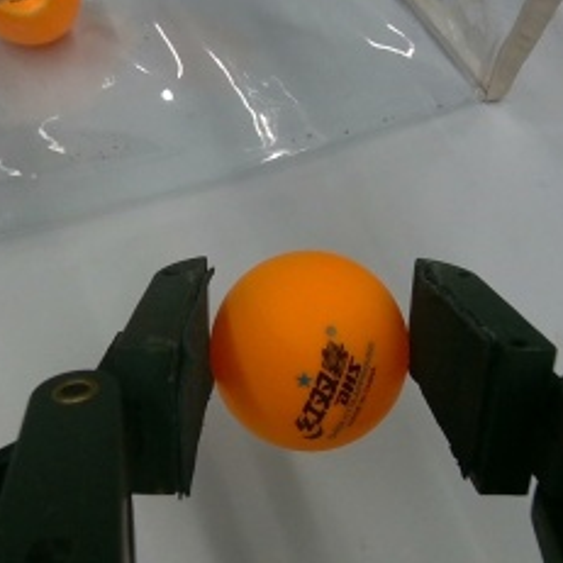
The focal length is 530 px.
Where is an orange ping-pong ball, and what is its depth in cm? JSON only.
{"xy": [310, 344], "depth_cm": 7.6}
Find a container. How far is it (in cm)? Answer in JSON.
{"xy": [179, 98], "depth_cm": 19.9}
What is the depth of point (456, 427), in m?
0.079
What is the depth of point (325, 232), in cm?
18.2
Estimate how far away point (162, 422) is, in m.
0.070
